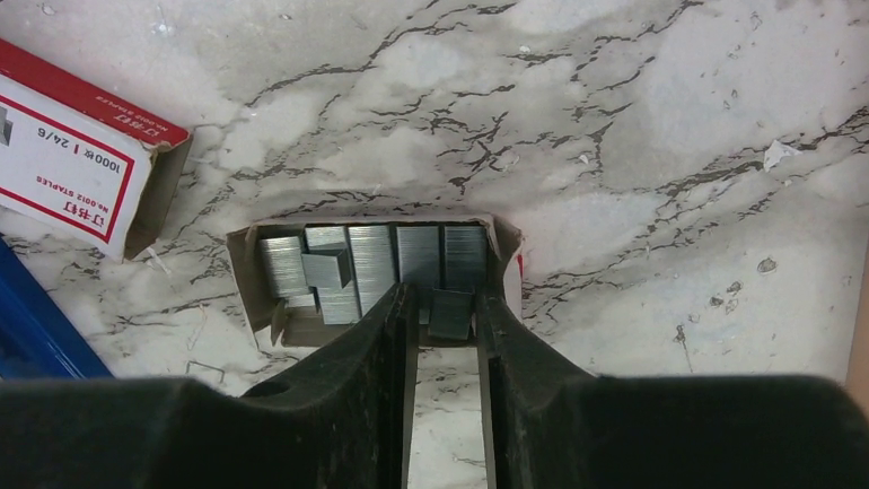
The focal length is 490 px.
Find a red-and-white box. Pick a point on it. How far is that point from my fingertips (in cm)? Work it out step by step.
Where the fingertips would meet: pixel (446, 293), depth ~ 14.9 cm
Red-and-white box: pixel (82, 155), depth ~ 12.4 cm
Forward = object depth - fingertip depth = 12.4 - 14.9 = -2.5 cm
Right of the fingertips ~ -9.2 cm
Down from the fingertips ~ -3.8 cm
Straight-line distance = sqrt(forward**2 + right**2 + down**2) = sqrt((-2.5)**2 + (-9.2)**2 + (-3.8)**2) = 10.3 cm
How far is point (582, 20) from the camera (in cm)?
12.7
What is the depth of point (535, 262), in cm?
15.6
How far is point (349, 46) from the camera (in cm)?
12.9
